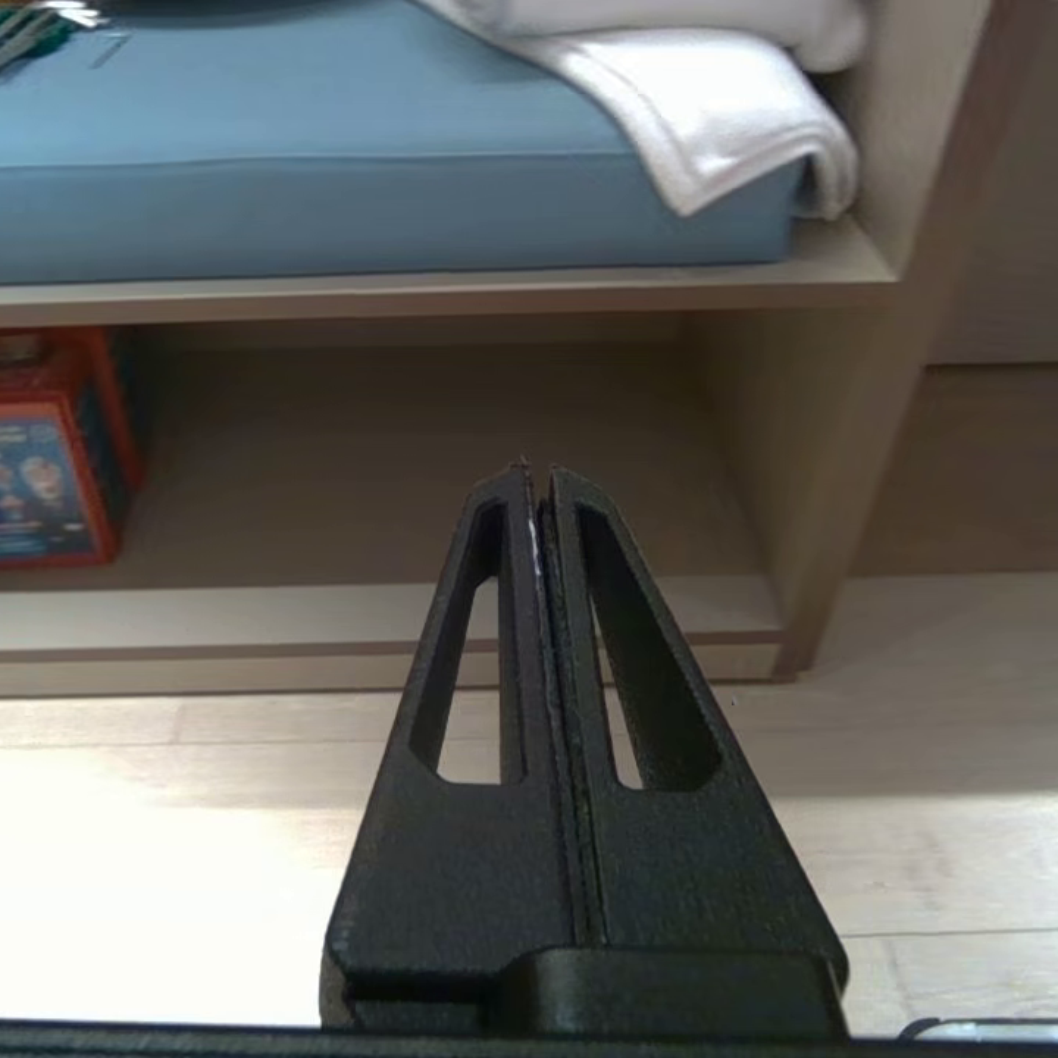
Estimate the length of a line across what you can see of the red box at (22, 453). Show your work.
Real span ≈ 19.7 cm
Opposite edges: (0, 363), (49, 564)
Apparent span = √((49 − 0)² + (564 − 363)²) = 207 px
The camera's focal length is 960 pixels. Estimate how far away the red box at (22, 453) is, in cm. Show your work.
Depth = focal length × real span / apparent span = 960 × 19.7 / 207 = 91.4 cm
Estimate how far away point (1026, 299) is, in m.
1.232
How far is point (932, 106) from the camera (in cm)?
59.8
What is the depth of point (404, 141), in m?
0.613
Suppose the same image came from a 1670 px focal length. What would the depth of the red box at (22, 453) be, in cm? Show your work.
Depth = focal length × real span / apparent span = 1670 × 19.7 / 207 = 158.9 cm
